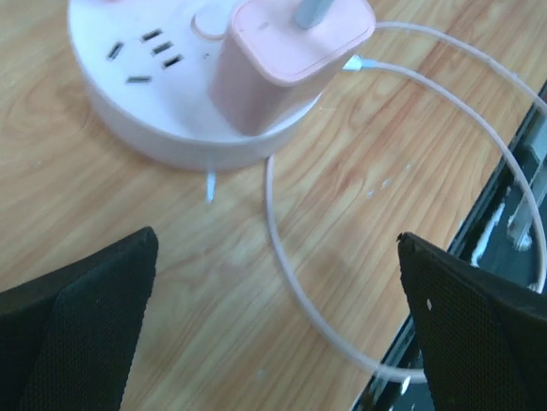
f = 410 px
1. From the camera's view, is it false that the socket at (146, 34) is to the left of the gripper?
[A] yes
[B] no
B
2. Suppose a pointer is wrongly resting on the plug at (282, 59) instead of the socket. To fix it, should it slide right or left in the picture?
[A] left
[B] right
A
